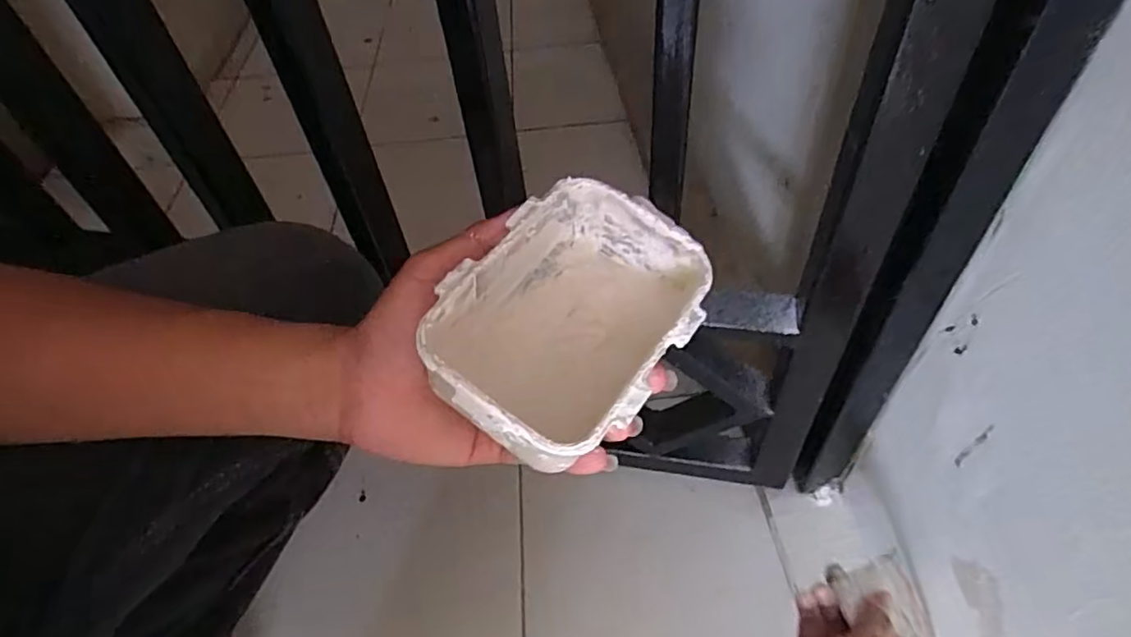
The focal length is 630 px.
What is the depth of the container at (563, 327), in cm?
31.8
